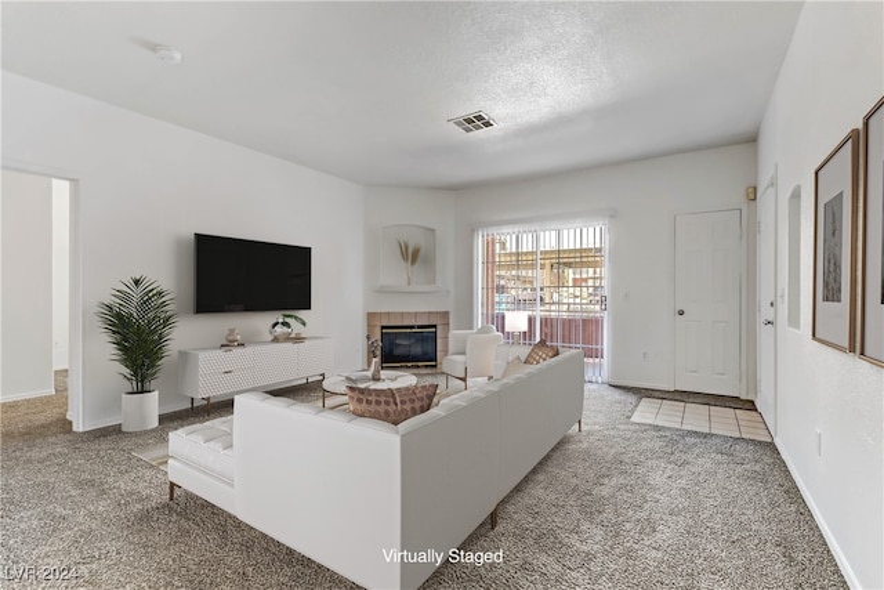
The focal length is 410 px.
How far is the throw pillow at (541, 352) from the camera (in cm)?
335.7
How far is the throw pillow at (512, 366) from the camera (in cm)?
337.1
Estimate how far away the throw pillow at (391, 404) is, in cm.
171.6
